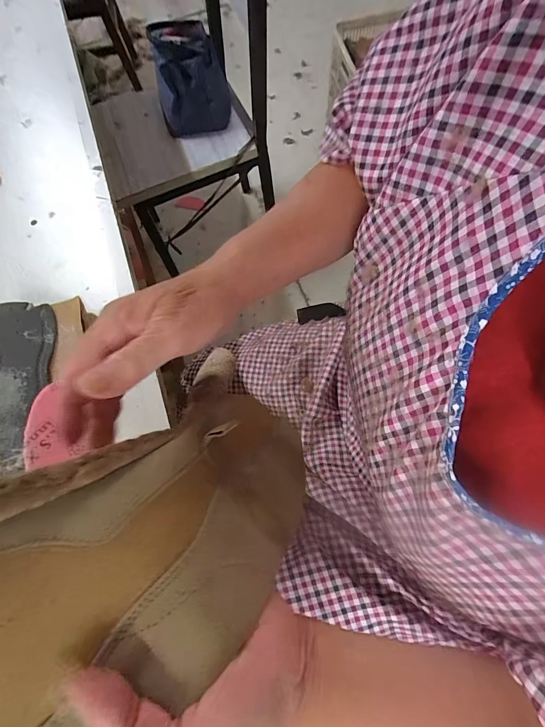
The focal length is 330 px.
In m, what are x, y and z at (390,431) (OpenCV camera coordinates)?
(0.083, 0.048, 0.233)

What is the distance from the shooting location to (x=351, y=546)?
0.348 meters

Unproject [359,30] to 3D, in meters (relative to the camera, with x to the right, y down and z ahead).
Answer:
(0.318, -1.210, 1.197)

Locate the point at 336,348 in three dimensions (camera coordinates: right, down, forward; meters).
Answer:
(0.086, -0.020, 0.446)

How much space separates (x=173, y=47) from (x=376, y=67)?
786 millimetres

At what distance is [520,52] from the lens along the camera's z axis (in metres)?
0.156

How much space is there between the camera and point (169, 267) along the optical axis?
3.471 feet

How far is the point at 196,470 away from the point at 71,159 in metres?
0.484

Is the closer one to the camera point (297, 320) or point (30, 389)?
point (30, 389)

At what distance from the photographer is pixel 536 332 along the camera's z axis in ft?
0.621

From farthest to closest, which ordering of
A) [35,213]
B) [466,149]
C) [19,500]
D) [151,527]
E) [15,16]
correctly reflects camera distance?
[15,16] → [35,213] → [466,149] → [151,527] → [19,500]

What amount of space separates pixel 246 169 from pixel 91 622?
3.302 feet

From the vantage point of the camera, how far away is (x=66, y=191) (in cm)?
43.2

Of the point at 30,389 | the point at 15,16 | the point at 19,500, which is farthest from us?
the point at 15,16

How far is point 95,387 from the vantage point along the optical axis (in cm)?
17.7

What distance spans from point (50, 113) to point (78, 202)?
0.694 ft

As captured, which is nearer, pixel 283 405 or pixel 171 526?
pixel 171 526

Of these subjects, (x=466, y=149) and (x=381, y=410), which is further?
(x=381, y=410)

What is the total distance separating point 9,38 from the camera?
0.564 m

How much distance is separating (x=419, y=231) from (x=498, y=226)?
5.9cm

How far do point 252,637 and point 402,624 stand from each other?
21.1 cm

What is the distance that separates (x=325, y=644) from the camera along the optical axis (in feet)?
0.623

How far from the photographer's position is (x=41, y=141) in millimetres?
463
